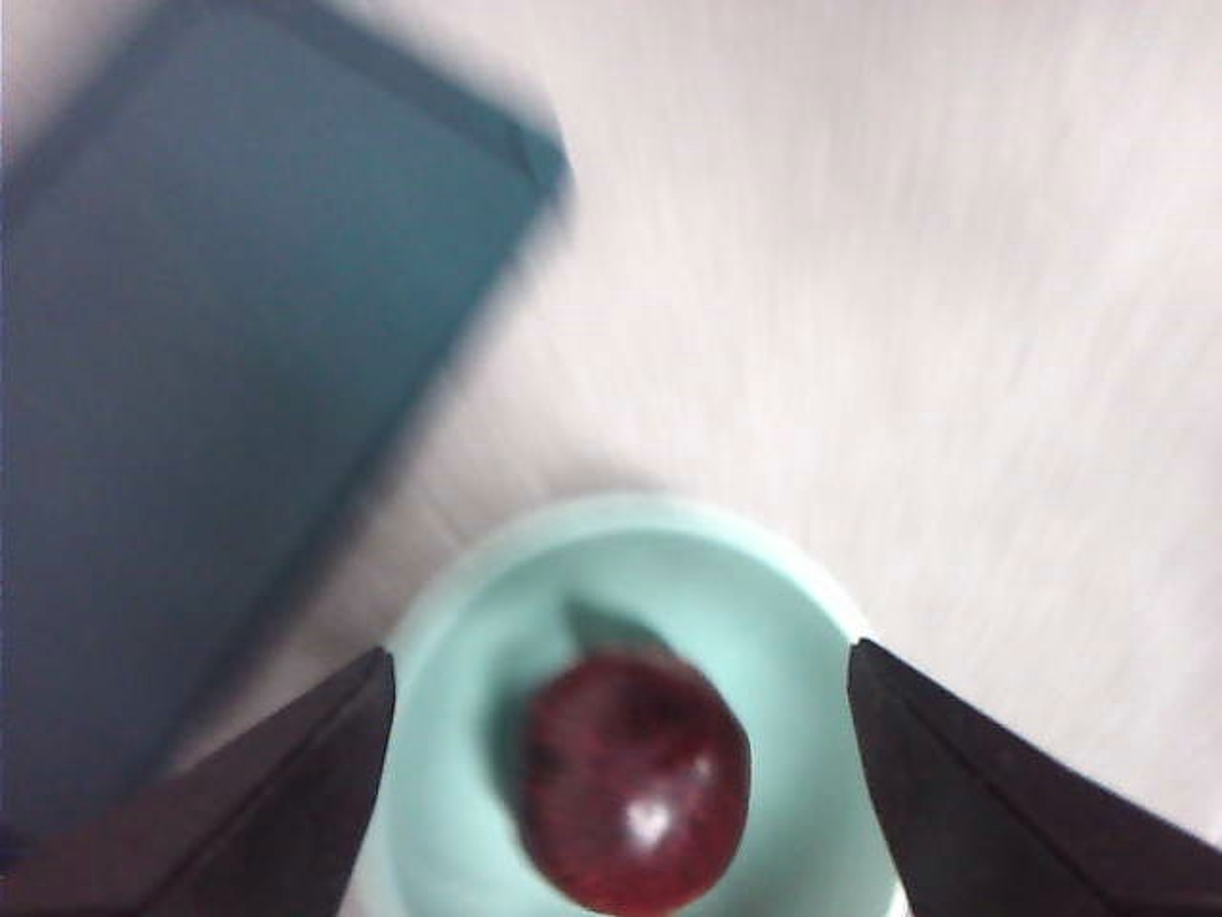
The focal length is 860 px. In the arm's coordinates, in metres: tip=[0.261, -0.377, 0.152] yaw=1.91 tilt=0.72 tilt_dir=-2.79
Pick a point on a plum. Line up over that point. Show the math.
Plum: pixel (634, 780)
Where the gripper would land: (634, 711)
Gap right in the image ≈ 0.000 m
Gap up in the image ≈ -0.015 m
Image right, in the arm's axes = (cos(yaw), sin(yaw)) = (cos(1.91), sin(1.91)) = (-0.333, 0.943)
Image up, in the arm's axes = (-sin(yaw), cos(yaw)) = (-0.943, -0.333)
Move = gap right * image right + gap up * image up = 0.000 * (-0.333, 0.943) + (-0.015) * (-0.943, -0.333) = (0.014, 0.005) m
New position = tip + move = (0.261, -0.377) + (0.014, 0.005) = (0.275, -0.372) m
Distance to move = sqrt(0.014^2 + 0.005^2) = 0.015 m
Already lined up (within 0.02 m)? 0.015 < 0.02, so yes
